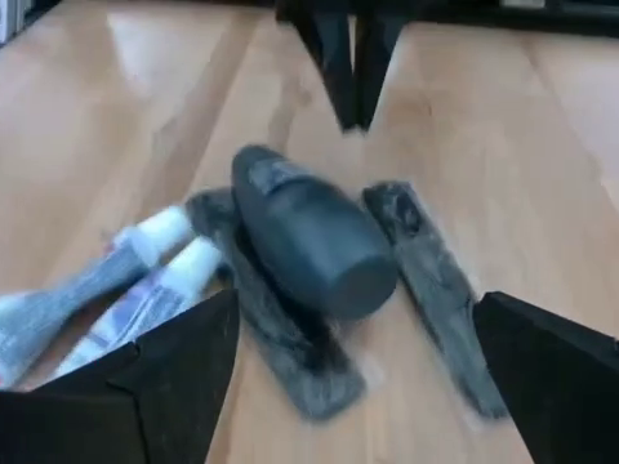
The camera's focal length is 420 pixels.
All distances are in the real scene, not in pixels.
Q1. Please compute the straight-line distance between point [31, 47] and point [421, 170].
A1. 31.3 cm

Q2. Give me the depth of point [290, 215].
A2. 16.7 cm

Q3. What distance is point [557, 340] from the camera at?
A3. 7.4 cm

